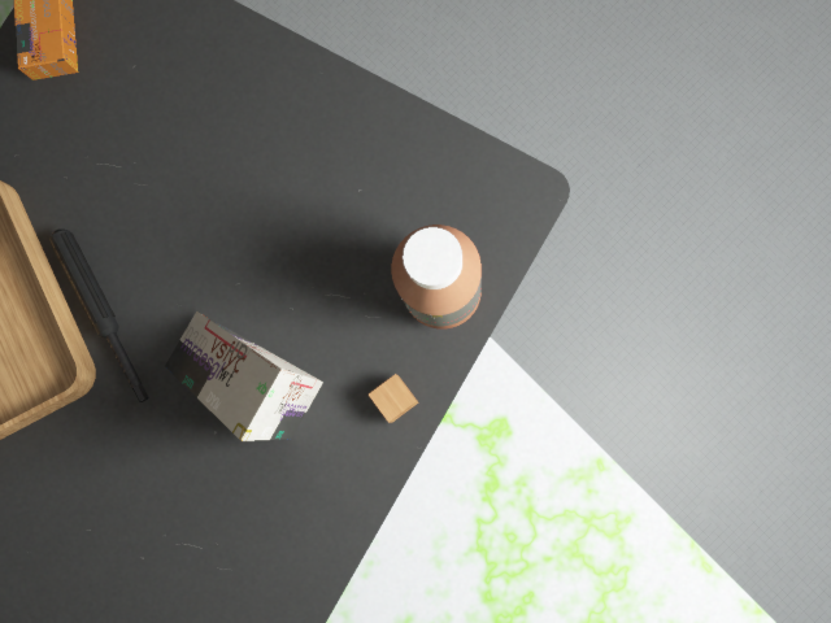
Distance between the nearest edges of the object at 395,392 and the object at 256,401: 3.3 centimeters
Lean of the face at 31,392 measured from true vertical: 90 degrees
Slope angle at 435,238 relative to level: 0 degrees
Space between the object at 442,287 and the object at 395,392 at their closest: 3.6 centimeters
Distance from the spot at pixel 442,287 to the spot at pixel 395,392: 9.4 centimeters
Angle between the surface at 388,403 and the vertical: 90 degrees
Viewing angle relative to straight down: 9 degrees
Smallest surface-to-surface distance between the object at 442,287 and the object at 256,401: 7.0 centimeters
